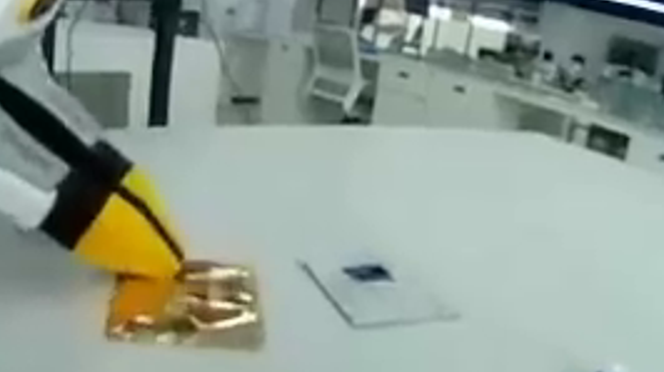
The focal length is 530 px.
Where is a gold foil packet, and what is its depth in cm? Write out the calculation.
Position in the image: (208, 305)
Edge pixels: (113, 298), (257, 307)
Size in the image = √((257 - 113)² + (307 - 298)²) = 144 px
Actual size ≈ 6.4 cm
Depth = focal length · actual size / size in the image = 530 · 6.4 / 144 = 23.6 cm
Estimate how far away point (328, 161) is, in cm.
50.2
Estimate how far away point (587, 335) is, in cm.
24.4
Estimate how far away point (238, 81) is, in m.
4.173
